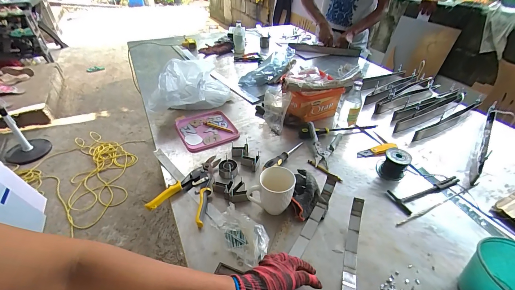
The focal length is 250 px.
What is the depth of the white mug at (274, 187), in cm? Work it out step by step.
Edge pixels: (288, 169), (261, 207)
Physical size ≈ 11.7 cm
Size in the image = √((288 - 261)² + (207 - 169)²) = 47 px
Depth = focal length · physical size / size in the image = 250 · 11.7 / 47 = 62.2 cm
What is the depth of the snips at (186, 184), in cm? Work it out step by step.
Edge pixels: (220, 159), (196, 223)
Physical size ≈ 18.5 cm
Size in the image = √((220 - 196)² + (223 - 159)²) = 68 px
Depth = focal length · physical size / size in the image = 250 · 18.5 / 68 = 68.0 cm
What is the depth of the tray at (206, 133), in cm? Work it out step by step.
Edge pixels: (180, 138), (231, 122)
Physical size ≈ 19.4 cm
Size in the image = √((231 - 180)² + (138 - 122)²) = 53 px
Depth = focal length · physical size / size in the image = 250 · 19.4 / 53 = 91.5 cm
